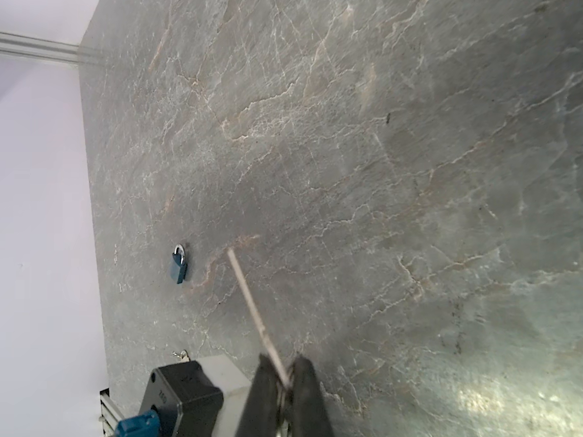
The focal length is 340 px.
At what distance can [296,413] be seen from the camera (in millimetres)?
77

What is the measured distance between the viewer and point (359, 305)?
0.219 m

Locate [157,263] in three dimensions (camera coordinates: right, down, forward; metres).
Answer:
(-0.181, 0.055, 0.465)

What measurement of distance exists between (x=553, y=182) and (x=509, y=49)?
0.055m

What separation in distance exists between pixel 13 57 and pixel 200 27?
64.8 cm

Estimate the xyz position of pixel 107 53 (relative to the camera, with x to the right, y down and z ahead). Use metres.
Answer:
(-0.313, -0.264, 0.553)

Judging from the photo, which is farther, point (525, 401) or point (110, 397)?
point (110, 397)

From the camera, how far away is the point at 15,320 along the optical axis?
0.684 m

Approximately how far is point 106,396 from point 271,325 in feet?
2.197

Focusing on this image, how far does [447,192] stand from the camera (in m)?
0.170

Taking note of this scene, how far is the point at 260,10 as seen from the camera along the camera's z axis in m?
0.255

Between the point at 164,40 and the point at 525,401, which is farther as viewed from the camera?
the point at 164,40

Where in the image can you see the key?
(185, 357)

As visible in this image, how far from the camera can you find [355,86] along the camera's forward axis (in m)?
0.201

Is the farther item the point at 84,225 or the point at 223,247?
the point at 84,225

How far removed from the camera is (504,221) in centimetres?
15.4

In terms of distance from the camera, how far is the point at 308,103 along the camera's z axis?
0.754ft

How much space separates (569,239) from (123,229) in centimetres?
57.8
